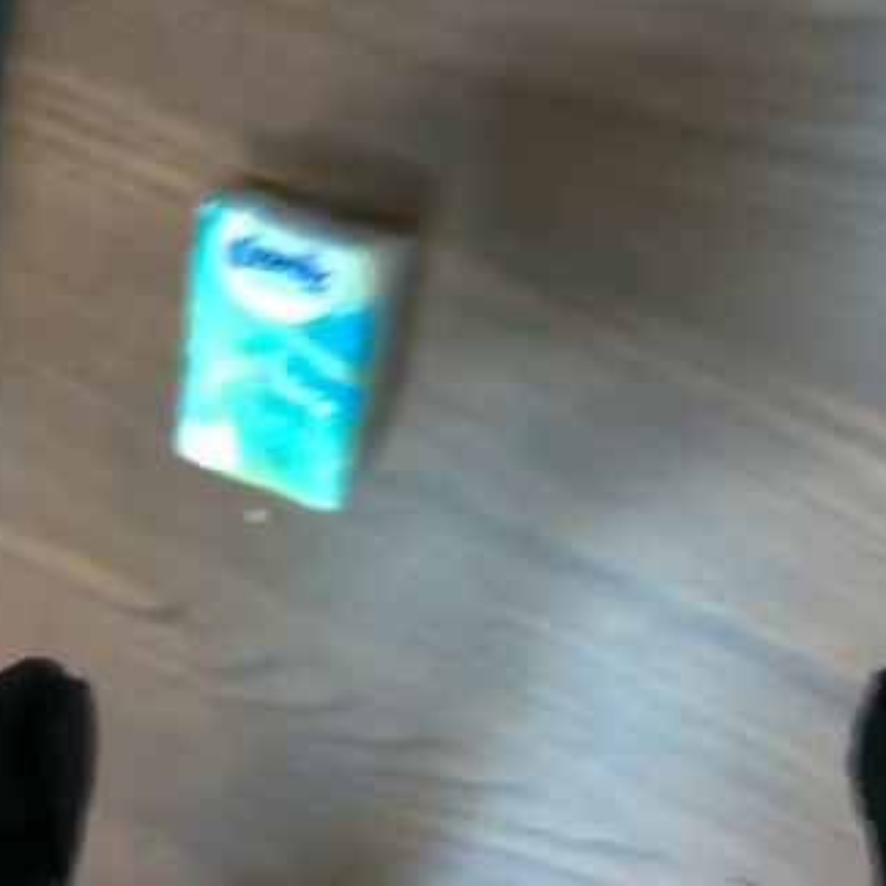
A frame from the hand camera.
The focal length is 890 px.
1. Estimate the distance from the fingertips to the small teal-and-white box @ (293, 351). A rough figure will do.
About 0.14 m.
